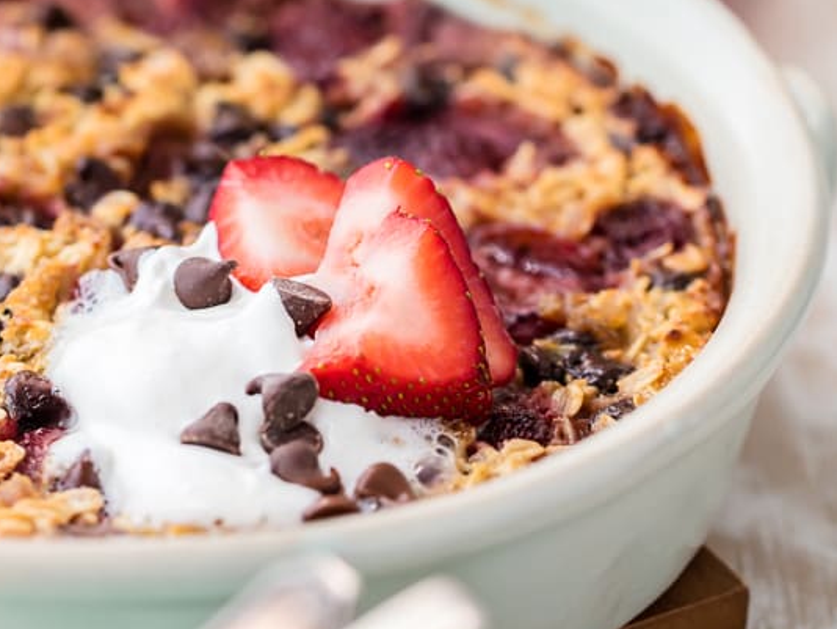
- Could you check if the sliced strawberry at (433, 210) is closer to the camera than 1 metre?
- Yes
- Which object lies further away from the lens, point (453, 317) or the cooked strawberry piece at (456, 137)?
- The cooked strawberry piece at (456, 137)
- Let me check the distance from the sliced strawberry at (433, 210) to the cooked strawberry piece at (456, 137). I need it in m.
- 0.079 metres
- Using depth, how far is point (278, 259) from point (817, 427)? I need it in m.
- 0.123 metres
- Can you tell how far point (817, 427) is from the camera? I need it in m.
- 0.649 metres
- If I'm looking through this camera, how far away is point (278, 259)? I need it in m.
- 0.591 metres
